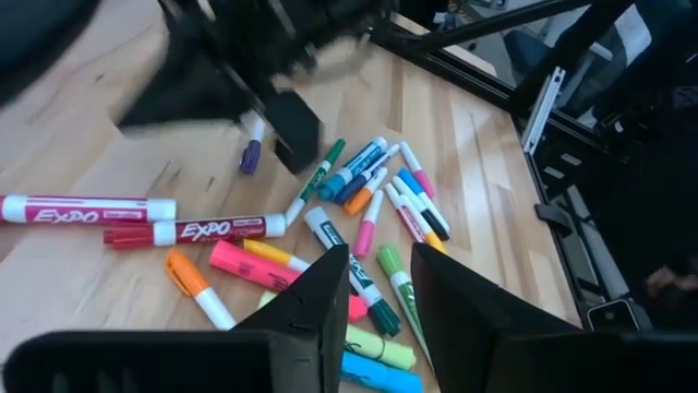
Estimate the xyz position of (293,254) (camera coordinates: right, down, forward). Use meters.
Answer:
(-0.047, 0.045, 0.289)

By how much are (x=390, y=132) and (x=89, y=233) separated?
0.336 m

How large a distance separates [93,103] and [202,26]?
144 millimetres

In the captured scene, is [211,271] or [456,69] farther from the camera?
[456,69]

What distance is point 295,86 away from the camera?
16.94 inches

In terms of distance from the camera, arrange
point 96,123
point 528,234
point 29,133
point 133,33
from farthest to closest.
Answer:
point 528,234 → point 133,33 → point 96,123 → point 29,133

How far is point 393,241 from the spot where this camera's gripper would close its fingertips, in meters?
0.237

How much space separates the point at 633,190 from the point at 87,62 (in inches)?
110.96

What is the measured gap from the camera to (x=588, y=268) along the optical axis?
6.981 feet

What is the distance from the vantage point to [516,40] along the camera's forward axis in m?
2.399

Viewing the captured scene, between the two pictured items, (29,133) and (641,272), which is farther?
(641,272)

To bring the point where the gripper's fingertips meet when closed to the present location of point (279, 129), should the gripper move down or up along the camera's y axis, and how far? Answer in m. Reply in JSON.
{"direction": "up", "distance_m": 0.060}

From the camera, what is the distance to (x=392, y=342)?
0.267m

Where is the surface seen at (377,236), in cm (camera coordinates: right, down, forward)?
(2.6, 3.5, 34.0)

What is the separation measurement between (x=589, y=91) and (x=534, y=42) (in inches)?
21.27

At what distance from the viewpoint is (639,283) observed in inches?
80.08

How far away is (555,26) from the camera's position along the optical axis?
2373 mm

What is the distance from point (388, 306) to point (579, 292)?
28.1 centimetres

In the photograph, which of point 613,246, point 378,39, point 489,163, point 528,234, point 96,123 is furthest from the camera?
point 613,246

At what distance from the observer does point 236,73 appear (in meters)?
0.226

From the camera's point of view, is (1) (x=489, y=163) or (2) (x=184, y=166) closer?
(2) (x=184, y=166)

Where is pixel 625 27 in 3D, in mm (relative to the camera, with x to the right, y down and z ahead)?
(1583, -992, 2016)

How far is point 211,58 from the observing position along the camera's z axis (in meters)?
0.227

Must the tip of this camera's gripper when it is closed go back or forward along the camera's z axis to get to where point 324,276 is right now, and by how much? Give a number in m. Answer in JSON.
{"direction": "back", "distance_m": 0.029}

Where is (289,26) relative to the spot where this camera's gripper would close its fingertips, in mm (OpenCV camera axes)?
(-50, -131, 119)

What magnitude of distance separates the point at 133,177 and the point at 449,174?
13.78 inches

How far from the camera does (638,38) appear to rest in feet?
6.449
